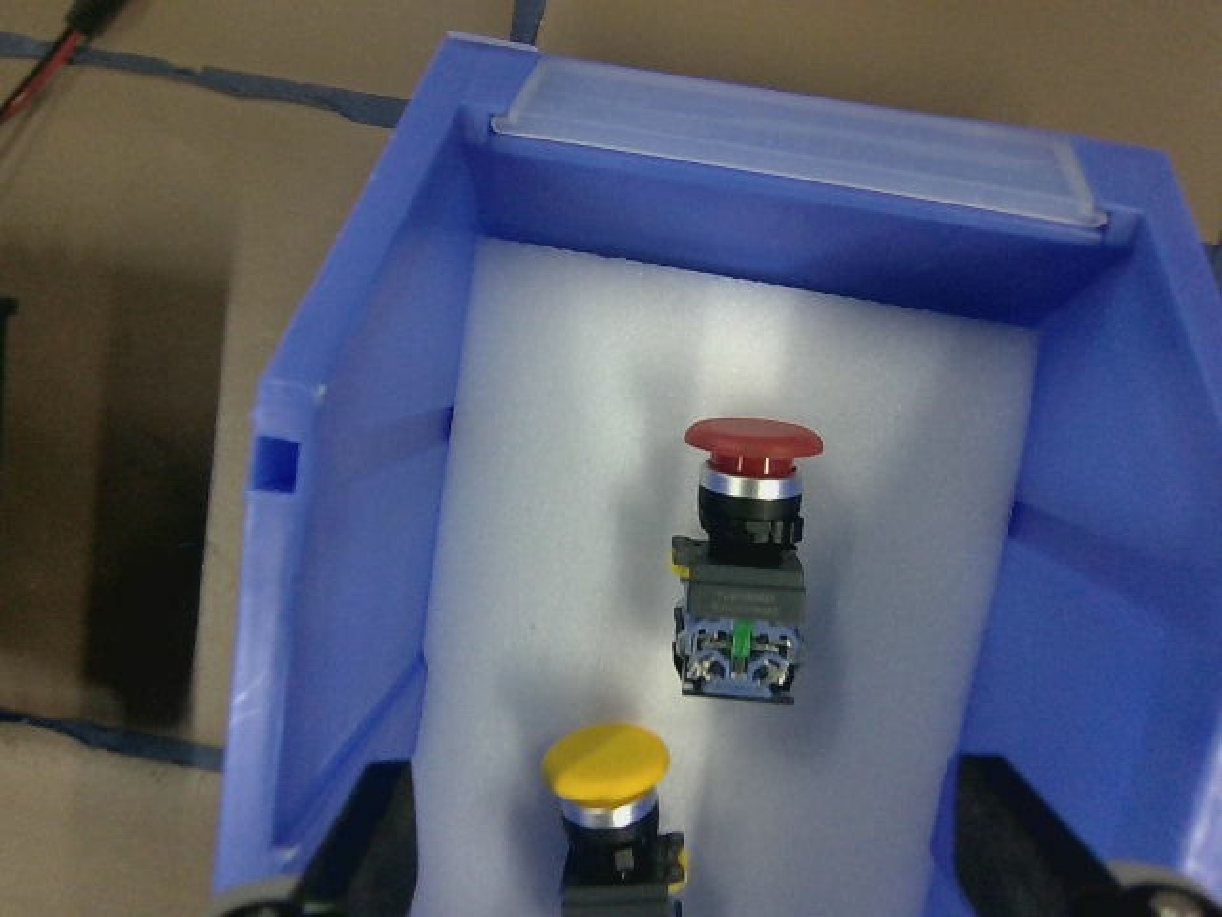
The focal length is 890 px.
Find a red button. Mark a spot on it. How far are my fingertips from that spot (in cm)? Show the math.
Where the fingertips would meet: pixel (680, 778), depth: about 16.0 cm
Red button: pixel (749, 447), depth: about 24.0 cm
Forward = object depth - fingertip depth = 24.0 - 16.0 = 8.0 cm
Right of the fingertips: about 2.5 cm
Down from the fingertips: about -6.1 cm
Straight-line distance = sqrt(forward^2 + right^2 + down^2) = sqrt(8.0^2 + 2.5^2 + (-6.1)^2) = 10.4 cm
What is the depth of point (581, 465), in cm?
27.6
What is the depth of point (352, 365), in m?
0.182
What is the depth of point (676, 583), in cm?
27.9
